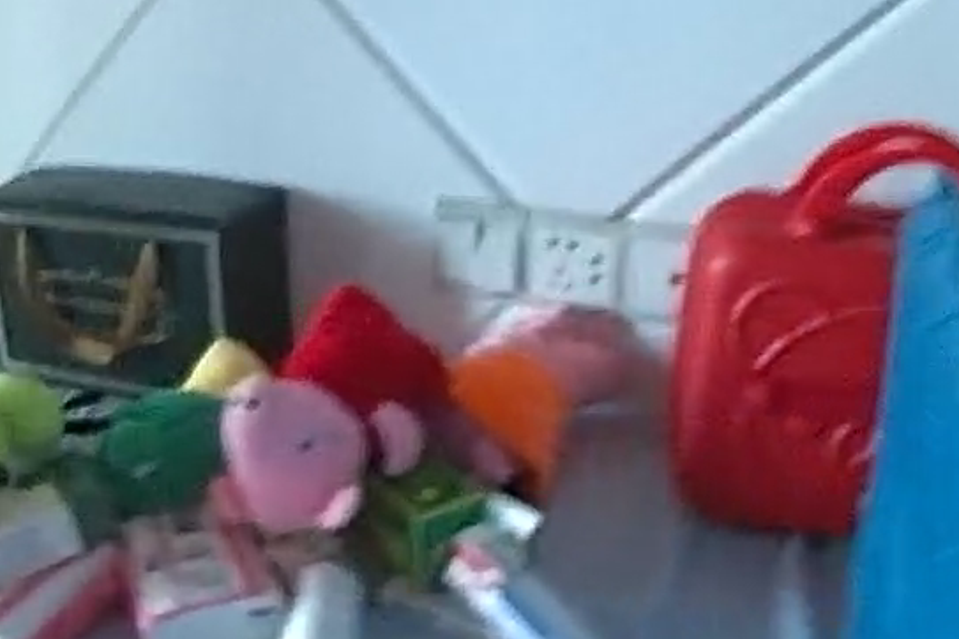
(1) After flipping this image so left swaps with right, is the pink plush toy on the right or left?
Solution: right
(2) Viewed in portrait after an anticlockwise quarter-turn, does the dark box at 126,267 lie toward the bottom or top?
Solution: bottom
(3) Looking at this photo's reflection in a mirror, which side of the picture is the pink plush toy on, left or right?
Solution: right
